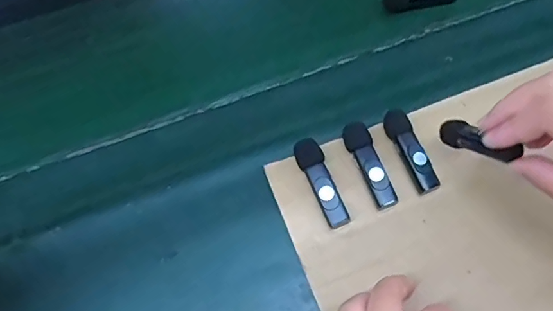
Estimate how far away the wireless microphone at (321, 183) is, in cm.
31.8
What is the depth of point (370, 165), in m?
0.316
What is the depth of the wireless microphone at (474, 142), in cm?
29.3
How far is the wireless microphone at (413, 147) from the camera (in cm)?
32.8
